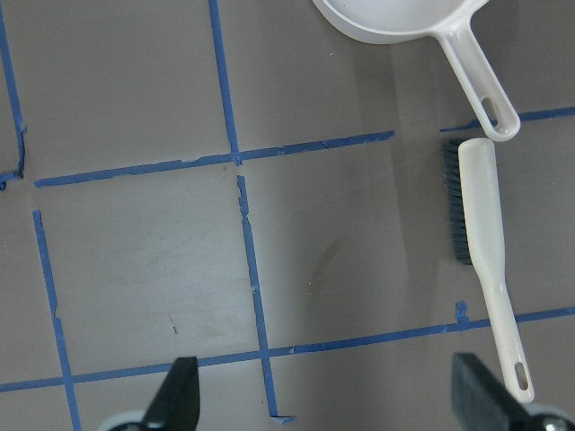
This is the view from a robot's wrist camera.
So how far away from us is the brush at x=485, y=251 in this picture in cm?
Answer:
44.0cm, roughly.
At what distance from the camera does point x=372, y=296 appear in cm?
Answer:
It's roughly 49.8cm from the lens.
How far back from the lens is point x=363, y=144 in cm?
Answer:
Depth: 48.2cm.
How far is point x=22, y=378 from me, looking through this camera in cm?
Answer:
Approximately 50.1cm.
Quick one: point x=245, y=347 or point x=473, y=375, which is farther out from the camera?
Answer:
point x=245, y=347
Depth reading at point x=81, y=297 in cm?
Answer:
The depth is 49.3cm.
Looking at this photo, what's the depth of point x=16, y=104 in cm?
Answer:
That's 47.2cm.
